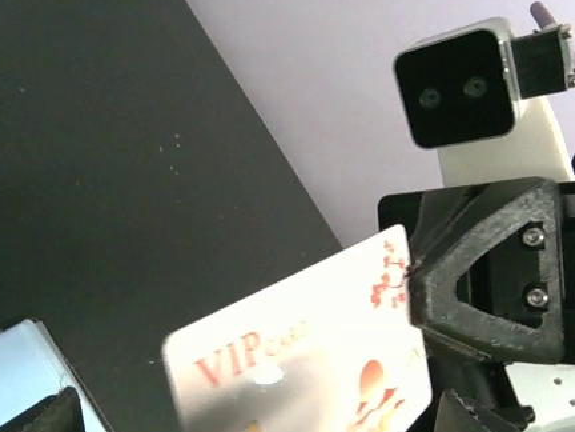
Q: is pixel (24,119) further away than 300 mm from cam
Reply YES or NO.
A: YES.
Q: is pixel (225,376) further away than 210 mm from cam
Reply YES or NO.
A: NO.
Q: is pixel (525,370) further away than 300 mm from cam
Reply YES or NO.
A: YES.
